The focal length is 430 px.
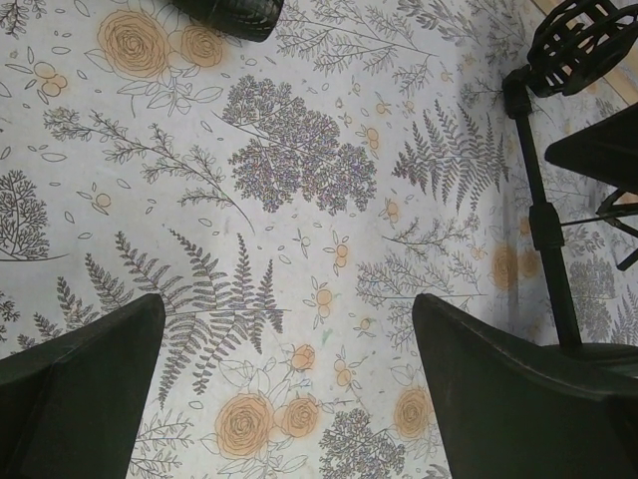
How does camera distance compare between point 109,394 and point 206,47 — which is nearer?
point 109,394

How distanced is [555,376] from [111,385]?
0.096m

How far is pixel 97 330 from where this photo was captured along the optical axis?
0.101 m

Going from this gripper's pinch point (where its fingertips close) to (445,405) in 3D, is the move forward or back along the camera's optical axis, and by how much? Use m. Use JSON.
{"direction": "back", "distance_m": 0.028}

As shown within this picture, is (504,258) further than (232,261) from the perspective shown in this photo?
Yes

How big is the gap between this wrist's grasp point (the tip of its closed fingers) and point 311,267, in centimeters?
15.1

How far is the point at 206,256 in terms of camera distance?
258mm

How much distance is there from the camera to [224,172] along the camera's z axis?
0.876 feet

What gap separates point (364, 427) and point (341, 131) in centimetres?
22.0

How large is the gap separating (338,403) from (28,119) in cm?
25.9

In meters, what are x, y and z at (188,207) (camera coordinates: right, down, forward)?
(-0.078, -0.019, 0.253)

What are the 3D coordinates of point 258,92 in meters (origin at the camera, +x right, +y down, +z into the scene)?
(-0.040, -0.098, 0.284)

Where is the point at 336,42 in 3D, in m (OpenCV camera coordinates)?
(0.013, -0.148, 0.323)

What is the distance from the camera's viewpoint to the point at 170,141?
249 mm

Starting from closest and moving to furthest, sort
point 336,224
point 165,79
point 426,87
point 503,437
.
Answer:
point 503,437
point 165,79
point 336,224
point 426,87

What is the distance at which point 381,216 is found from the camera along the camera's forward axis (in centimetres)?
33.8

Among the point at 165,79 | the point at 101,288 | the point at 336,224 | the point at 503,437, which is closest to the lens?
the point at 503,437

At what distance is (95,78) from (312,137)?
142mm

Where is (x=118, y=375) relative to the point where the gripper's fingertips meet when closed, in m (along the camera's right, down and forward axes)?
(-0.041, 0.014, -0.043)

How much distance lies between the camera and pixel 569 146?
334 millimetres

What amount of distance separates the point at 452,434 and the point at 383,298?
218mm

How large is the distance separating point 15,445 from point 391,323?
0.293m

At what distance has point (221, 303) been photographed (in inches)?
10.28

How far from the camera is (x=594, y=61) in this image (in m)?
0.388

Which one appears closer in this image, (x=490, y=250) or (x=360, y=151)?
(x=360, y=151)

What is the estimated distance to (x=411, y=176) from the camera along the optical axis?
1.177ft

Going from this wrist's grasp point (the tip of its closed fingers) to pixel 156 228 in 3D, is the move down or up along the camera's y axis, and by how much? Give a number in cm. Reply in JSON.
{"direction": "up", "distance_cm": 2.7}
